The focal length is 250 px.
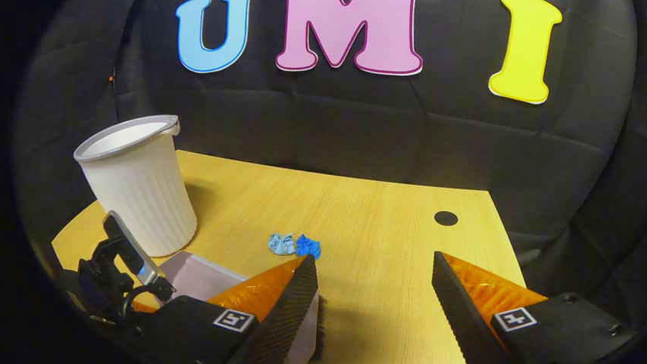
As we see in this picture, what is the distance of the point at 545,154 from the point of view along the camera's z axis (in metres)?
0.401

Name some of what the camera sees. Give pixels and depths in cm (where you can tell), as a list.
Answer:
- trash [309,249]: 40.5 cm
- desktop [378,334]: 26.7 cm
- bin [138,189]

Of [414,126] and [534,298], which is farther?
[414,126]

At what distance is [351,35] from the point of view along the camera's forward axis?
1.341 feet

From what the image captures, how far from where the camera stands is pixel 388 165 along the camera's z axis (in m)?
0.581

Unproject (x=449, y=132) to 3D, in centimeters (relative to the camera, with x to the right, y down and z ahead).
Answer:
(27.5, -12.1, 47.2)

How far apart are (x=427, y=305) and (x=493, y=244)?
0.218 metres

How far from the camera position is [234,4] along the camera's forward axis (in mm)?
443

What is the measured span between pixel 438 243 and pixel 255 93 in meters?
0.571

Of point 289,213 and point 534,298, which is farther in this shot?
point 289,213

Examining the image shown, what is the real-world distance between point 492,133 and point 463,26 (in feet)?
0.904

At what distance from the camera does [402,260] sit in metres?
0.390

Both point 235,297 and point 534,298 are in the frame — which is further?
point 235,297

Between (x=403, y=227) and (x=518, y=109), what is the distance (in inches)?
15.21

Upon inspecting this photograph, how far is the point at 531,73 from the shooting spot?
318 millimetres

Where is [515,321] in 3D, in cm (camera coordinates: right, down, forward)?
(6.3, 6.1, 5.4)

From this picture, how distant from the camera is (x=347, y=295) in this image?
0.337 metres

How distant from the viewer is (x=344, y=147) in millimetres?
585
